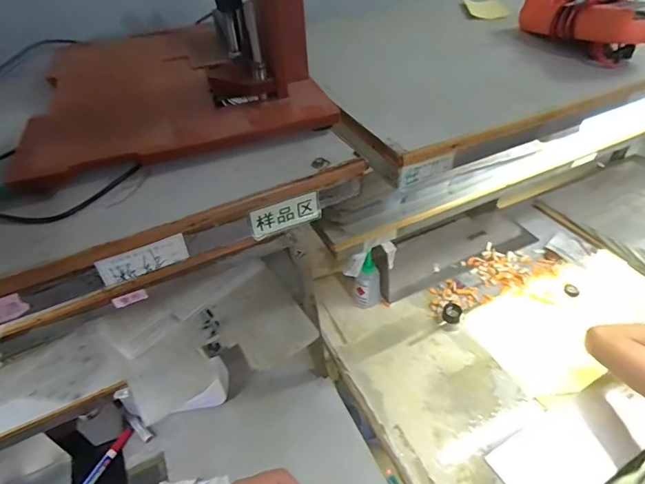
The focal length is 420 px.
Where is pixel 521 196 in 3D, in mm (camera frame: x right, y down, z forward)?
(593, -135, 1245)

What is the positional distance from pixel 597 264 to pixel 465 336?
419 millimetres

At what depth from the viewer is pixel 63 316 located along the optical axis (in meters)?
0.47

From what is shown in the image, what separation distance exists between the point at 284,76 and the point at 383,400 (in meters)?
0.65

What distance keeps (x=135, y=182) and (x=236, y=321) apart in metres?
0.36

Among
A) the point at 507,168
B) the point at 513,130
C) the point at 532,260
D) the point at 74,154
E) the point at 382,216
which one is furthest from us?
the point at 532,260

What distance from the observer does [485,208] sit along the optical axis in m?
1.24

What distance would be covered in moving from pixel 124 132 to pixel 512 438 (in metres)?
0.79

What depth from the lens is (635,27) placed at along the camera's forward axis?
0.45 metres

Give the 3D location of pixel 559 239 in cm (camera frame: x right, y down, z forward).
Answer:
(63.3, -0.6, 111.2)

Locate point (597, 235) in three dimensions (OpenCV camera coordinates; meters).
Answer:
(0.724, -0.017, 1.100)

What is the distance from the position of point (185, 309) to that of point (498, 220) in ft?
3.00

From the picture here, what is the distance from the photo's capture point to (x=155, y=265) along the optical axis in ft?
1.00

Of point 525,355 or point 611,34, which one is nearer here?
point 611,34

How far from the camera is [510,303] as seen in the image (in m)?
0.94

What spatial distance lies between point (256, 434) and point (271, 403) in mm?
63

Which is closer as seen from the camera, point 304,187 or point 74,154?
point 304,187

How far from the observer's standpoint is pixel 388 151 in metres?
0.37

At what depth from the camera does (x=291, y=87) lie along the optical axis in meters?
0.39

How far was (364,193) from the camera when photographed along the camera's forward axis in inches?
24.07

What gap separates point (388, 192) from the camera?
633 millimetres

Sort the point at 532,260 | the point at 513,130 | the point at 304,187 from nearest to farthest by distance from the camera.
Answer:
the point at 304,187, the point at 513,130, the point at 532,260

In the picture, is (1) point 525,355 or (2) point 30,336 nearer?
(2) point 30,336
